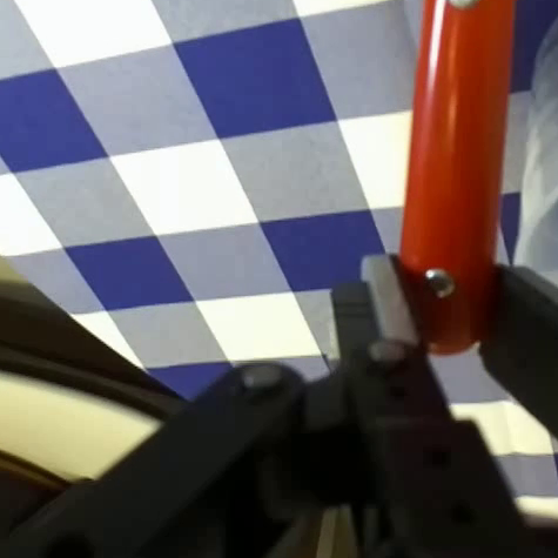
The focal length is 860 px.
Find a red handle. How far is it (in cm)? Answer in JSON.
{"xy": [450, 221], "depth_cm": 15.5}
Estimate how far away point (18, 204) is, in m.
0.35
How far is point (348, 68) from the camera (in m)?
0.28
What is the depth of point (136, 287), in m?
0.37
